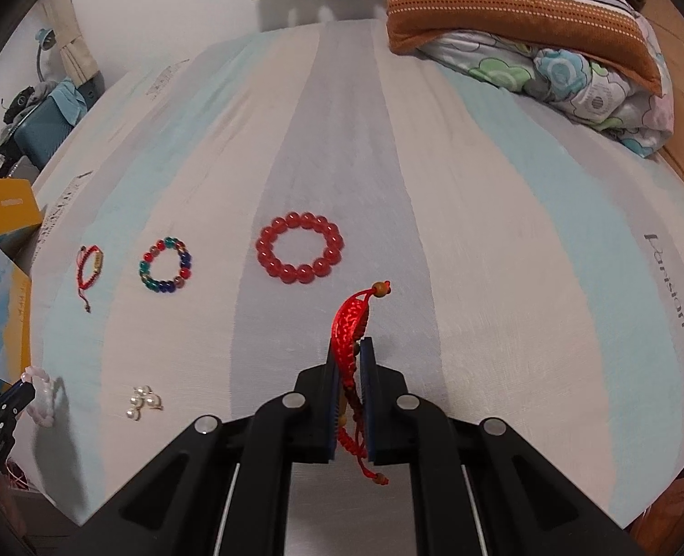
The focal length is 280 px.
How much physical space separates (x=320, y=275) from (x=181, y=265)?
0.132m

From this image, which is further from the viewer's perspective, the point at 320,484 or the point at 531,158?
the point at 531,158

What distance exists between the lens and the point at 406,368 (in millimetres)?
176

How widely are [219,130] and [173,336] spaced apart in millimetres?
335

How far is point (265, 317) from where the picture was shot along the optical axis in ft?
0.658

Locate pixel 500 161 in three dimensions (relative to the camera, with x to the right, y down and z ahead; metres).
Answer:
(0.196, -0.146, 0.289)

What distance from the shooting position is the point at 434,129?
0.331 metres

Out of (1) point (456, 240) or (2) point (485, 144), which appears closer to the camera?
(1) point (456, 240)

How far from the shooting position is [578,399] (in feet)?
0.473

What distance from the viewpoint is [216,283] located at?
21.9 cm

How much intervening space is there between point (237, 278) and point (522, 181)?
321 mm

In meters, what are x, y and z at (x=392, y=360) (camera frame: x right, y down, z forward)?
(0.033, 0.055, 0.180)

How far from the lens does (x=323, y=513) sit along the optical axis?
131 millimetres

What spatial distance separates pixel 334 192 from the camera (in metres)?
0.265

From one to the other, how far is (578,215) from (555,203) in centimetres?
3.5

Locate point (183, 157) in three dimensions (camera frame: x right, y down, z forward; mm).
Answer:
(-237, -178, 340)

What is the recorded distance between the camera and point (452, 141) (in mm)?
313

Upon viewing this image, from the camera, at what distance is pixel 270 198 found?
0.877ft

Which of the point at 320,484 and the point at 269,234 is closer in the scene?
the point at 320,484

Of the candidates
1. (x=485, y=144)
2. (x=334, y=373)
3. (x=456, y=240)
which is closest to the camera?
(x=334, y=373)

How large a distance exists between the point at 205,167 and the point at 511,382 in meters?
0.400

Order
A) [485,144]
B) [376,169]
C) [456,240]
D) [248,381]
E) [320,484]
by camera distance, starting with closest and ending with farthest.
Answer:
[320,484], [248,381], [456,240], [376,169], [485,144]

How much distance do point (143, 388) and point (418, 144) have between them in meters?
0.384
